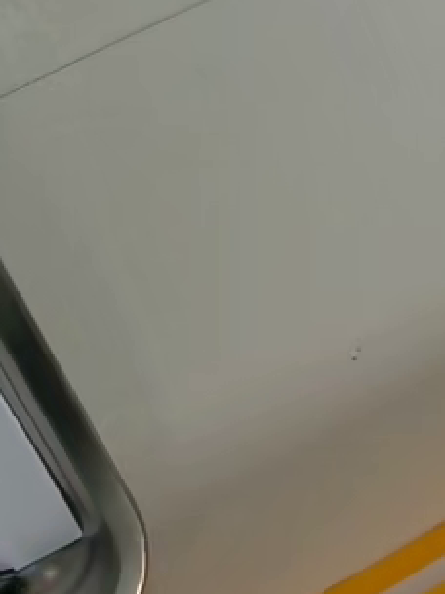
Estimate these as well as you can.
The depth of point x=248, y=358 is 28.7 cm.
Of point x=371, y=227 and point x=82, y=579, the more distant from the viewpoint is point x=371, y=227.
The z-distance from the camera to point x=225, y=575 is 28.7 cm.
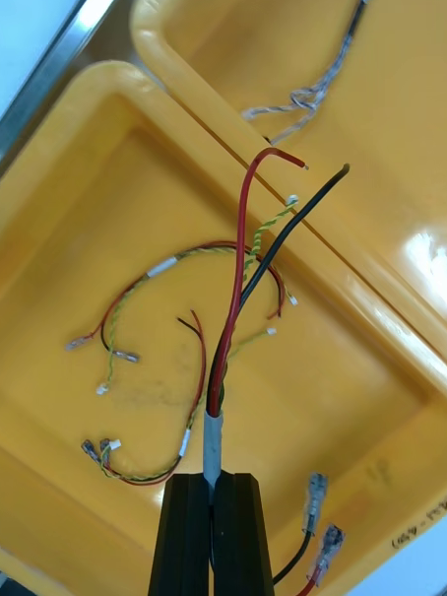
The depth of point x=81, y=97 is 19.0 cm.
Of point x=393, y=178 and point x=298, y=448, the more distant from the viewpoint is point x=298, y=448.
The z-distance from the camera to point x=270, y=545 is 34.0 cm.
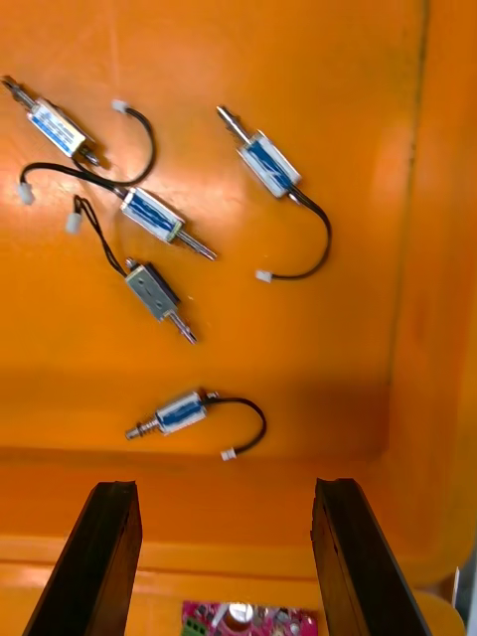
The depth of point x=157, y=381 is 23.4 cm.
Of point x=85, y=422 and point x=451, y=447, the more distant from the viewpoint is point x=85, y=422.
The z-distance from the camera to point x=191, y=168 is 20.6 cm.
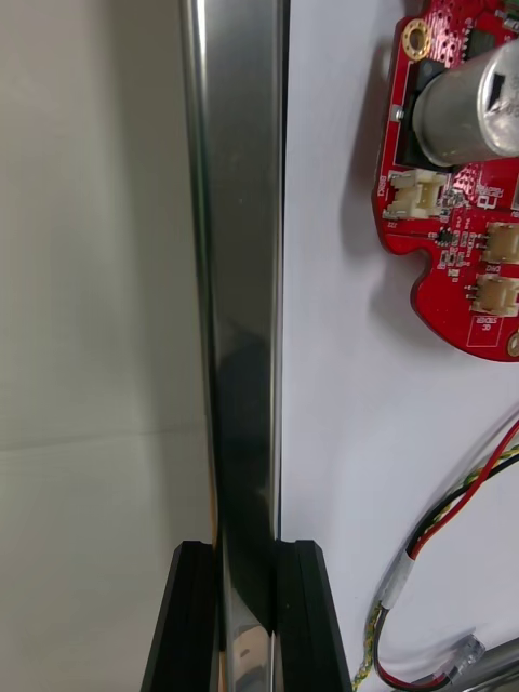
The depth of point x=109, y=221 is 10.0 cm.
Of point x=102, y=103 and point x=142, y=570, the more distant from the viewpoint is point x=142, y=570.
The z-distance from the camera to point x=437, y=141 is 9.8 cm.
